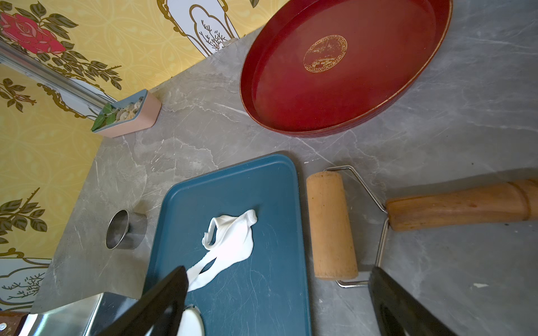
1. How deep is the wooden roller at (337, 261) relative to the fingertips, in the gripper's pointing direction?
The wooden roller at (337, 261) is 5.3 centimeters ahead.
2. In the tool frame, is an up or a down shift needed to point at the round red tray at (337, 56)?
In the gripper's own frame, the vertical direction toward the round red tray at (337, 56) is up.
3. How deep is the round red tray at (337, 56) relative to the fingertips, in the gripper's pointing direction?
The round red tray at (337, 56) is 27.4 centimeters ahead.
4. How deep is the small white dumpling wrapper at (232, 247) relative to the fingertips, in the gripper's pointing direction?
The small white dumpling wrapper at (232, 247) is 11.8 centimeters ahead.
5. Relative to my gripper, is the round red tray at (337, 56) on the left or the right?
Right!
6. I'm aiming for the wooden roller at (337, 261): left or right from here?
Right for the wooden roller at (337, 261).
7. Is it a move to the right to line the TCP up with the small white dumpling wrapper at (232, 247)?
no
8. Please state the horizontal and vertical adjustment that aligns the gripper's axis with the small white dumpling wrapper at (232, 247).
The in-plane displacement from the gripper axis to the small white dumpling wrapper at (232, 247) amounts to 5.7 centimeters to the left and 11.2 centimeters down.
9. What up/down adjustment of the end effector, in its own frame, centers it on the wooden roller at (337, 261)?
The up/down move of the end effector in its own frame that lines it up with the wooden roller at (337, 261) is 5.5 centimeters down.
